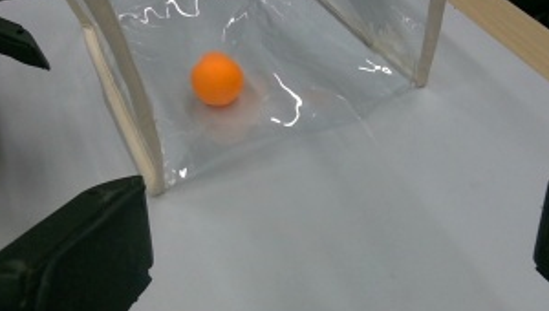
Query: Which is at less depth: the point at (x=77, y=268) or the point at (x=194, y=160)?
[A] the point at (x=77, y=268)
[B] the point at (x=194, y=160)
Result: A
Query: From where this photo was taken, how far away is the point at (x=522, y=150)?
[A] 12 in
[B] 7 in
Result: A
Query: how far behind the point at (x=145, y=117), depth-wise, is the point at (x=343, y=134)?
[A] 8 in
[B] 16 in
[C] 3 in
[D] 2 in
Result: C
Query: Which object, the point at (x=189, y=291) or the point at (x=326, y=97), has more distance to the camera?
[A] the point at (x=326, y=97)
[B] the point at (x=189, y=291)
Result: A
